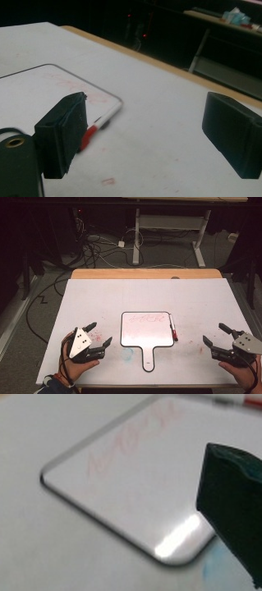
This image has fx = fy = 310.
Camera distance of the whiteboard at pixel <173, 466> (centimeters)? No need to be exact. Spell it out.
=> Twenty-seven centimetres
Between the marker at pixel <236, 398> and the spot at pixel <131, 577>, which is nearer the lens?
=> The spot at pixel <131, 577>
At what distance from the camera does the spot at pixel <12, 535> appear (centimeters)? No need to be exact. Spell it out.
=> Twenty-three centimetres
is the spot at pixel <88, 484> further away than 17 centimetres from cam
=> Yes
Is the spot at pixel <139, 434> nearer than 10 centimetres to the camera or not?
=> No
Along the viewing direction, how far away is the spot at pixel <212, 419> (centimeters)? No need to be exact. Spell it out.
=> Thirty-two centimetres
